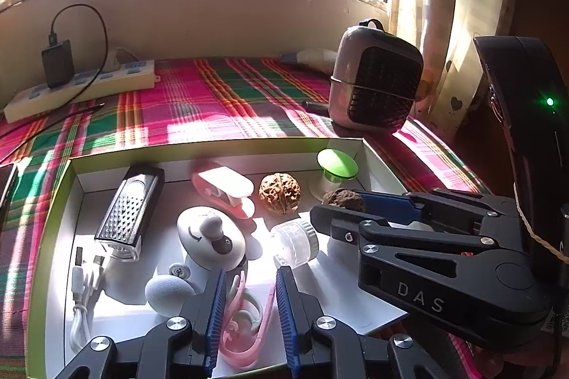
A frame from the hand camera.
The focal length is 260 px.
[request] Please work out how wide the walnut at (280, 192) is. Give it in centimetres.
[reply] I'd say 2.9 centimetres.
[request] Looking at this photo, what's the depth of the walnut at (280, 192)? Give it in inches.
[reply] Looks like 6.6 inches.
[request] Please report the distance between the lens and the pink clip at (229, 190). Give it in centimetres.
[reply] It's about 16.0 centimetres away.
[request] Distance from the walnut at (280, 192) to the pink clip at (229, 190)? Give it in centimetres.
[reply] I get 3.3 centimetres.
